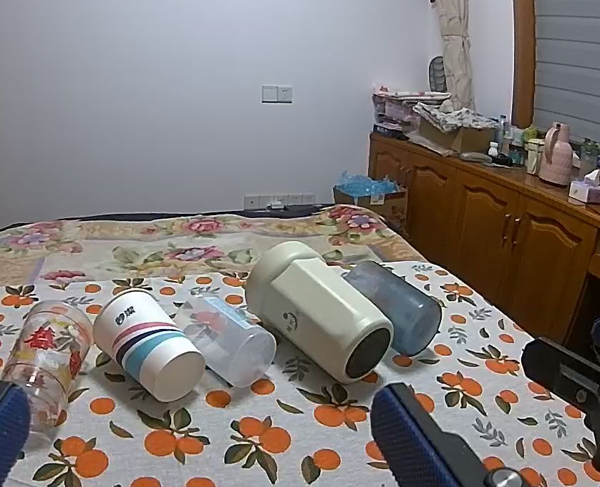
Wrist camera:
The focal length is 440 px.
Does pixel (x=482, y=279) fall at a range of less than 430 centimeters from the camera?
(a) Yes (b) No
(a) Yes
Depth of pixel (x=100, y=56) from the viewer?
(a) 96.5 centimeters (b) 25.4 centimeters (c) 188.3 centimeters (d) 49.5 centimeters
(c) 188.3 centimeters
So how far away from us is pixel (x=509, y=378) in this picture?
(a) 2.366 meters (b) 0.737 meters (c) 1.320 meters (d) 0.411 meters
(d) 0.411 meters
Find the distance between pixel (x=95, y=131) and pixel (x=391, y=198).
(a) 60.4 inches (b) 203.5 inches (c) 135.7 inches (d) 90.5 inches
(a) 60.4 inches
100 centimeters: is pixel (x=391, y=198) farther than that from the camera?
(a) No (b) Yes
(b) Yes
